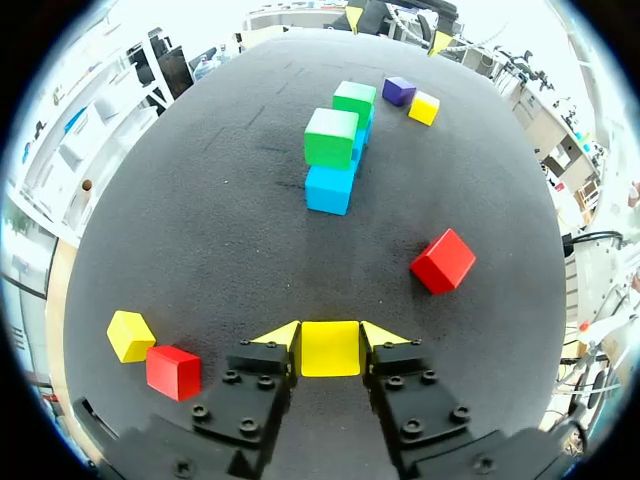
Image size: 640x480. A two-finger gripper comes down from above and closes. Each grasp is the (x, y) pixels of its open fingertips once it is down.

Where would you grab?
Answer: [[292, 159], [371, 169]]

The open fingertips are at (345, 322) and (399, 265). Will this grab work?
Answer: No

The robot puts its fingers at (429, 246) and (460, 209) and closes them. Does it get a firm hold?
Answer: No

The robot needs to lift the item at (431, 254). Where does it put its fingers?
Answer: [[426, 312], [441, 226]]

